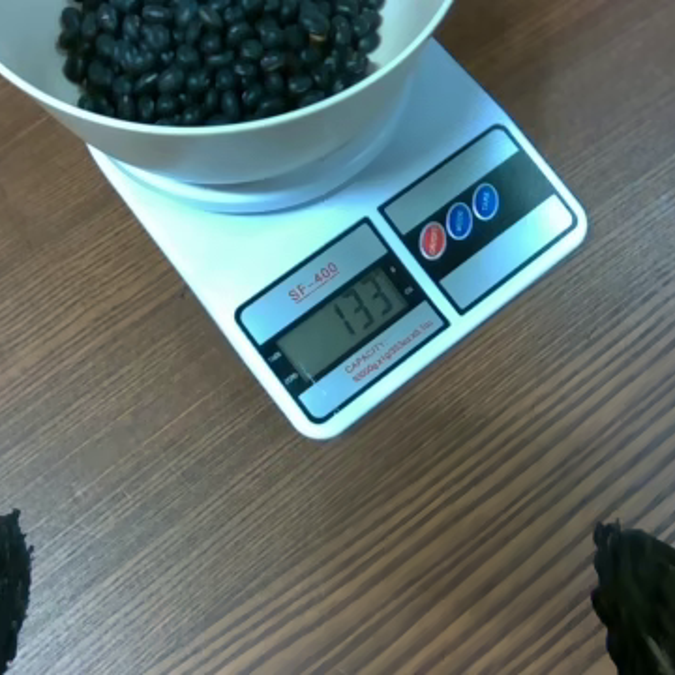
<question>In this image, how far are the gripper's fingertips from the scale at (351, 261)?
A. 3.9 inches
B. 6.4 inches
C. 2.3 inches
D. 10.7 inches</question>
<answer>B</answer>
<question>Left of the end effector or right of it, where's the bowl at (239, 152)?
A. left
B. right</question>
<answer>A</answer>
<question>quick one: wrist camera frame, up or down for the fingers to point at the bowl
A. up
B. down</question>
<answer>A</answer>
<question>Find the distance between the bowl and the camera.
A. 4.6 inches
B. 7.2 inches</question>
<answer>B</answer>
